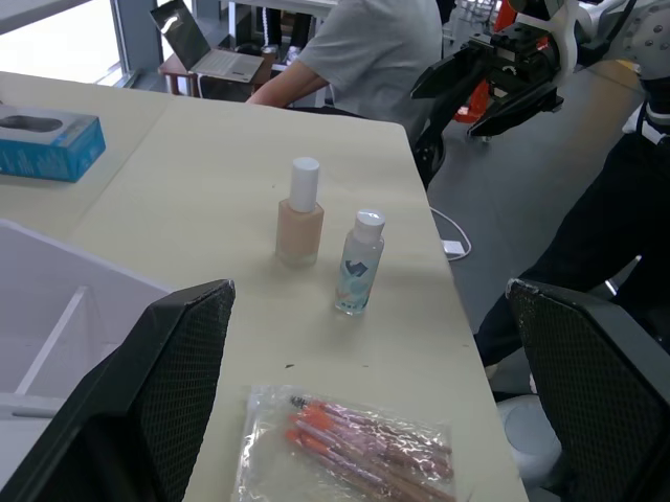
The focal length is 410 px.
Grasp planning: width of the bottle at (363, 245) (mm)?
The bottle at (363, 245) is approximately 29 mm in width.
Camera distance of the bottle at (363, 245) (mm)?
The estimated depth of the bottle at (363, 245) from the camera is 326 mm.
